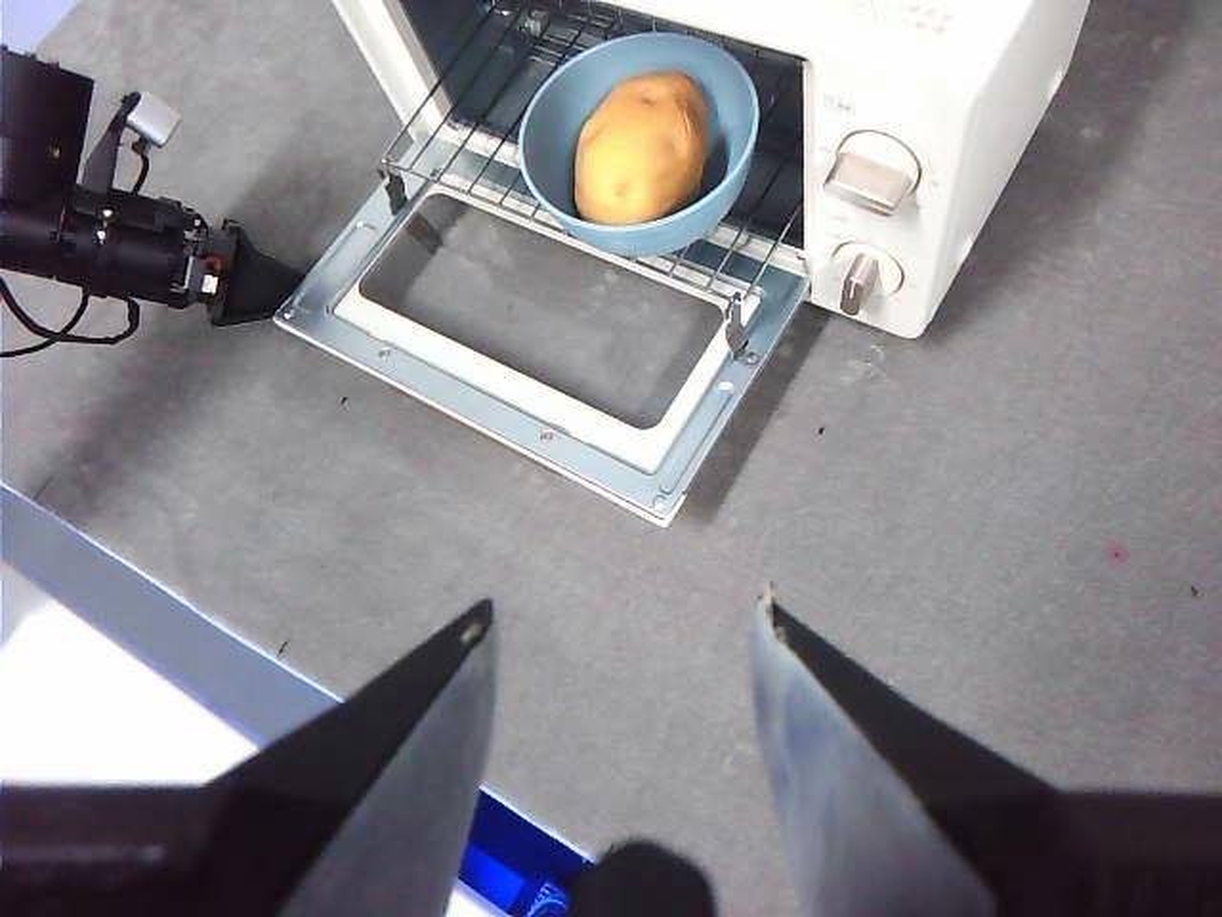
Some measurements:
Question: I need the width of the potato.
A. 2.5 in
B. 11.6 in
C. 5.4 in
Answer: A

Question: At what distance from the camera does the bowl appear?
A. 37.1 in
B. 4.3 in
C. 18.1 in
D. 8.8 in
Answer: C

